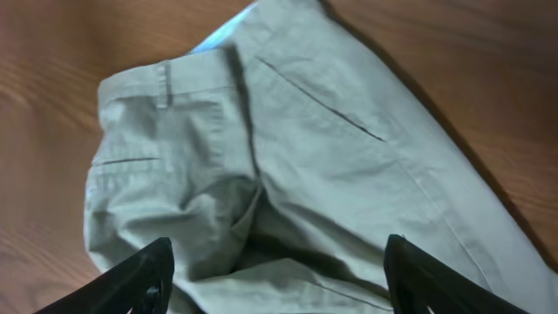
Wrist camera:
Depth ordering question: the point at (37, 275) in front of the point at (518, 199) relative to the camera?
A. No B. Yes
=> A
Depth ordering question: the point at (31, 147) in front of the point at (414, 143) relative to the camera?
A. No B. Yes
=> A
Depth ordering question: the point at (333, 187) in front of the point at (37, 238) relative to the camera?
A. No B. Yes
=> B
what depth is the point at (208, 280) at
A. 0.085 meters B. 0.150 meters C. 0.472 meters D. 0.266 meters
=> D
